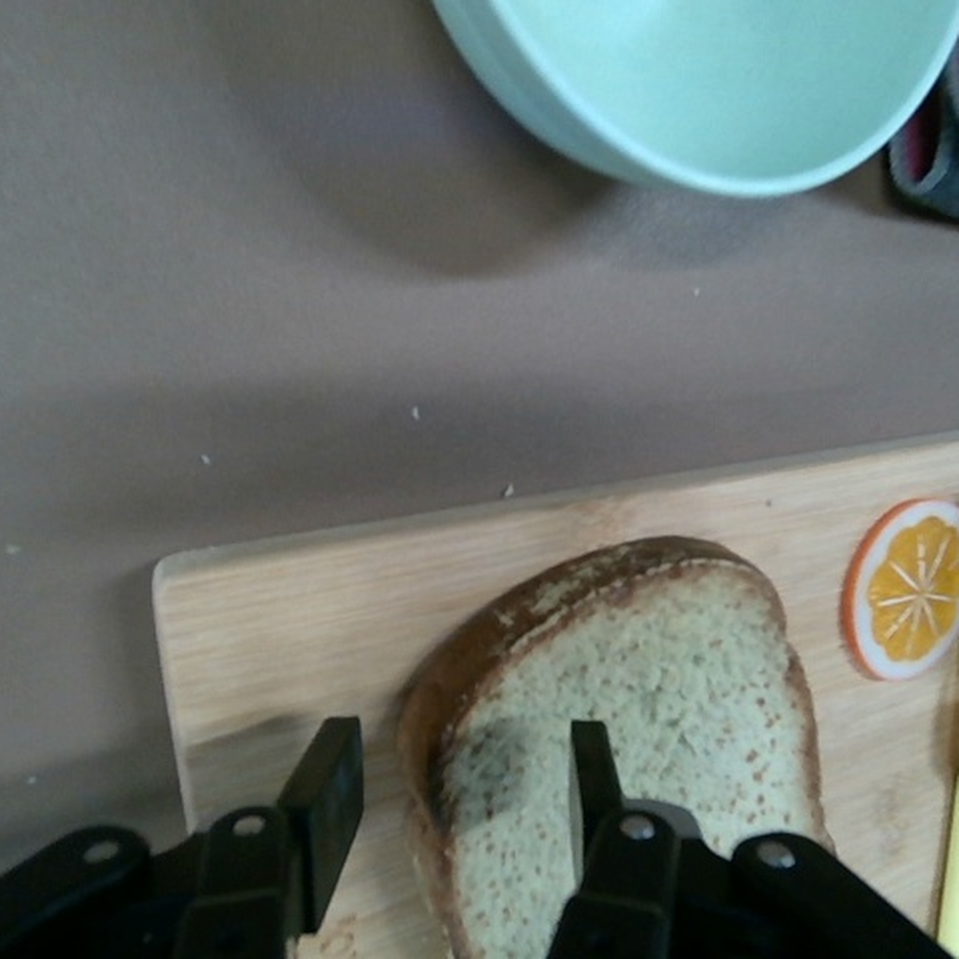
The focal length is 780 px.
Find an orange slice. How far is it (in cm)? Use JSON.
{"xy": [912, 574], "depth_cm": 23.6}
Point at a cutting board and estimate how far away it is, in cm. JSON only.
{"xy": [290, 630], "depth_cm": 16.2}
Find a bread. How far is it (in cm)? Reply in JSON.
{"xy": [656, 638], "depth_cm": 18.3}
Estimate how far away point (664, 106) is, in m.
0.170
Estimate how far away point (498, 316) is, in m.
0.183
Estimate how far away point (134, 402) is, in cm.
15.3
